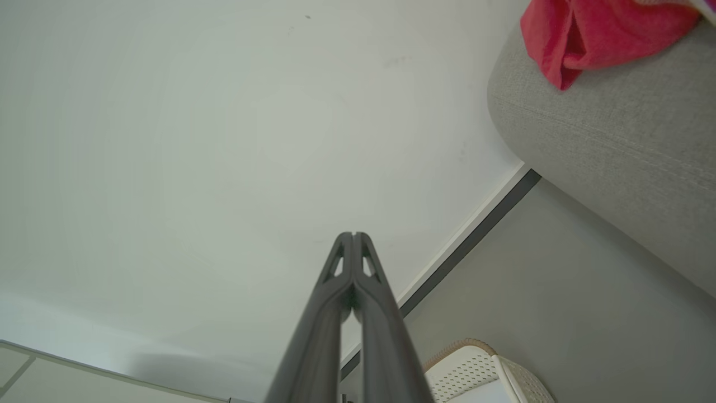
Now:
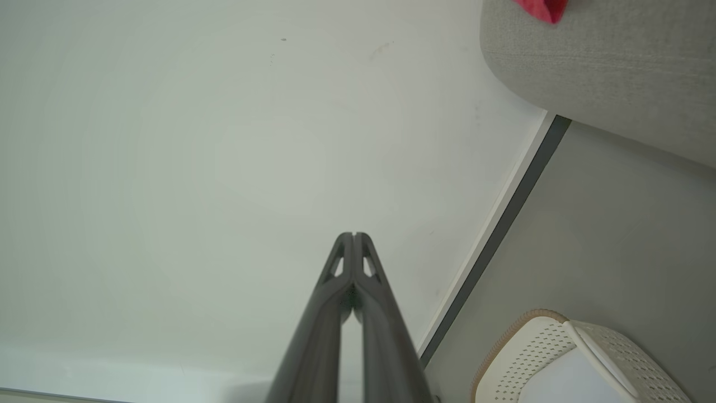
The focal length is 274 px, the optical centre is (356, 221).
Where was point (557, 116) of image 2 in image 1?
[531, 170]
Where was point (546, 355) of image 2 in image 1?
[467, 381]
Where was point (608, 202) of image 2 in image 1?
[552, 258]
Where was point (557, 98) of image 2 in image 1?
[542, 156]
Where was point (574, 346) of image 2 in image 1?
[497, 377]
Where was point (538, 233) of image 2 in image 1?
[486, 270]
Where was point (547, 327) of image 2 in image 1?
[475, 356]
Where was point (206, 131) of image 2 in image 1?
[196, 80]
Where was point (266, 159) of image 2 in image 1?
[251, 128]
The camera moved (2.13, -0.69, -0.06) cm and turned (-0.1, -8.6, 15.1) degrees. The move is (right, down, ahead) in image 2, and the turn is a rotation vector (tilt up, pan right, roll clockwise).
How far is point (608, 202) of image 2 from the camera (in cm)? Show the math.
Match in image 1: (552, 258)
Lens distortion: too large to triangulate
Estimated depth ≈ 46.6 cm
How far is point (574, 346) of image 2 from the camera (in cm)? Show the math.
Match in image 1: (497, 377)
Lens distortion: too large to triangulate
Estimated depth ≈ 45.0 cm
